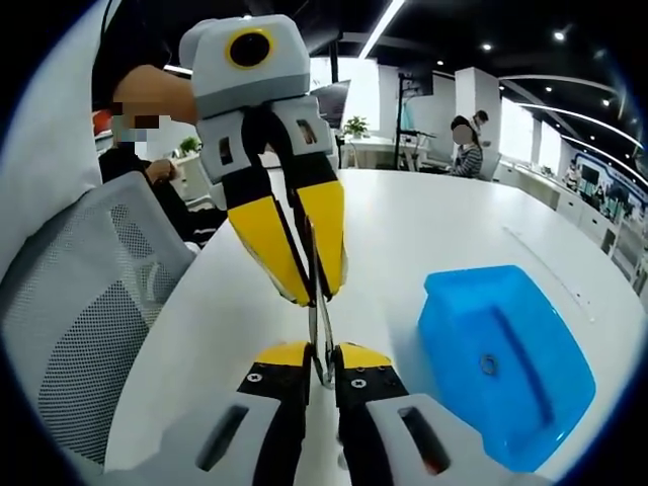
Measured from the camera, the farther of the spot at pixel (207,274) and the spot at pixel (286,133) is the spot at pixel (207,274).
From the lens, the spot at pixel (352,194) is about 471 mm away.
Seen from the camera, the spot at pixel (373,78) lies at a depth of 3220 mm.
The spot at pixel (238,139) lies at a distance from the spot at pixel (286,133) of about 27 mm.
